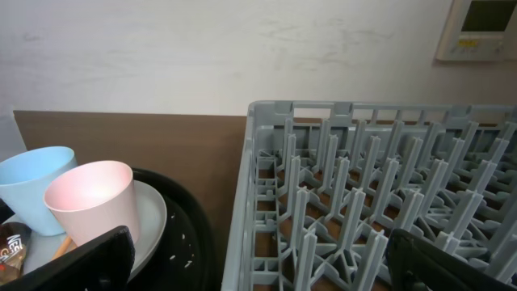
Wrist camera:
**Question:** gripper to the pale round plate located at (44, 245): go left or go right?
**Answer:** left

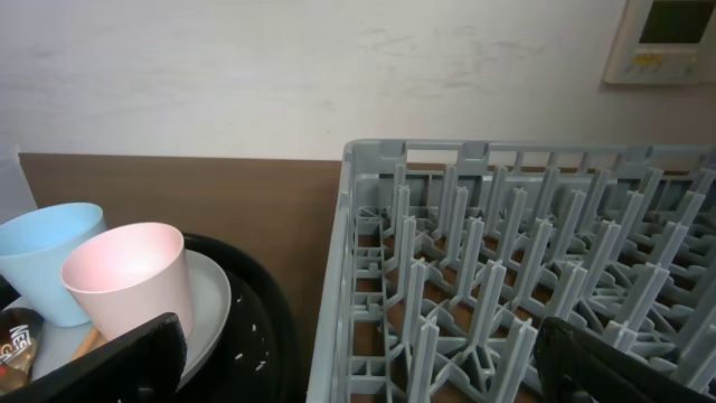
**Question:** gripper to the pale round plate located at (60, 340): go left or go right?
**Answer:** left

